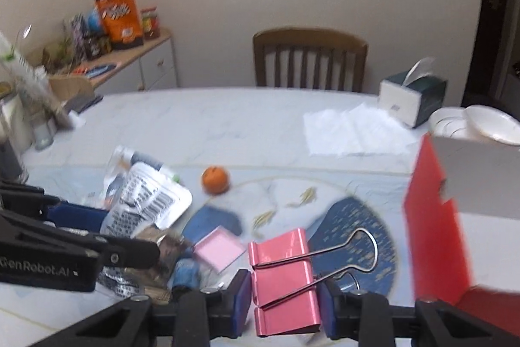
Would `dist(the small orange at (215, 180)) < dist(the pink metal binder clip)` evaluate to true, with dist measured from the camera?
no

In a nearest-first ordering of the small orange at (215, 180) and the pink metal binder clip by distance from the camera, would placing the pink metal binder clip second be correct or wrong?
wrong

